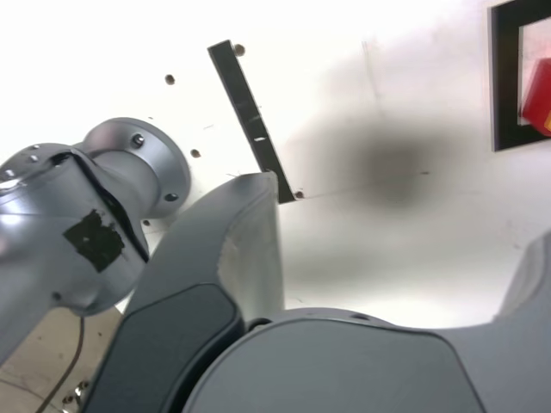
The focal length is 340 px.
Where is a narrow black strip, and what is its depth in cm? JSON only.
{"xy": [222, 55], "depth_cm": 25.7}
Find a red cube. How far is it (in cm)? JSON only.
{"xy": [536, 112], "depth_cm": 23.4}
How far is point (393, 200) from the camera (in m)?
0.306
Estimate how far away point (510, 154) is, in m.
0.266
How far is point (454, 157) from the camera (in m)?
0.275
